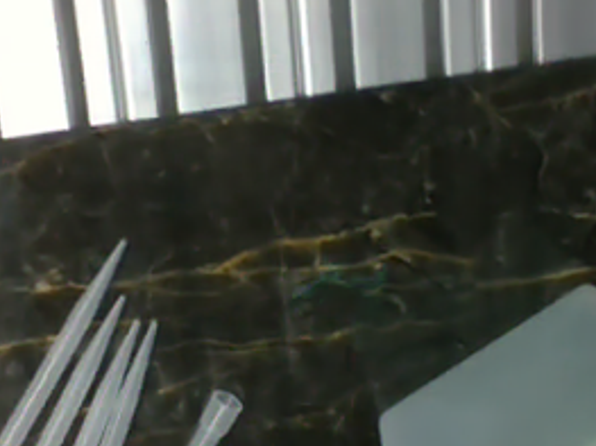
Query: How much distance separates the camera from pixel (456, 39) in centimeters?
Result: 44.0 centimetres
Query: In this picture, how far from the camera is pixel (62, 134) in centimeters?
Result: 44.7 centimetres
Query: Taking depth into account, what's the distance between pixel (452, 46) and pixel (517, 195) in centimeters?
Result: 7.3 centimetres
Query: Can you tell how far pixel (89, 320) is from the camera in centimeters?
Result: 46.7 centimetres
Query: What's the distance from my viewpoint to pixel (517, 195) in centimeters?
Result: 45.7 centimetres
